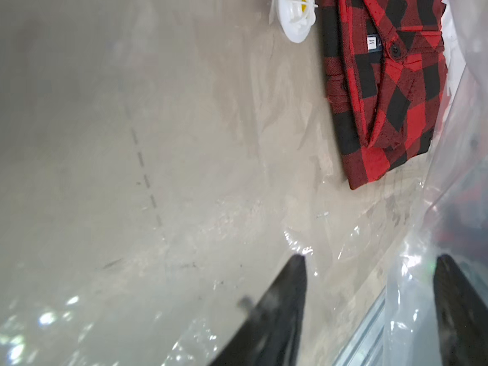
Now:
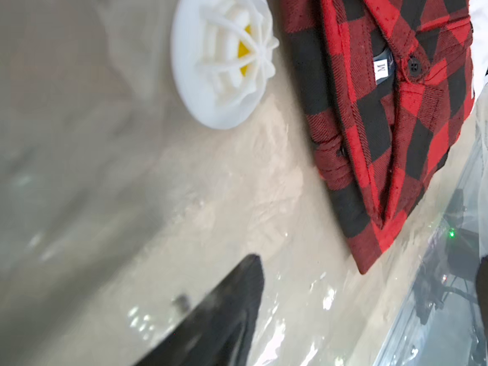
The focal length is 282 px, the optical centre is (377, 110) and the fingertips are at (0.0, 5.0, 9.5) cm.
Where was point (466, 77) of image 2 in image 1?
[440, 76]
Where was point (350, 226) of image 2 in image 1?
[345, 145]
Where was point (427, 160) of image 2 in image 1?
[406, 124]
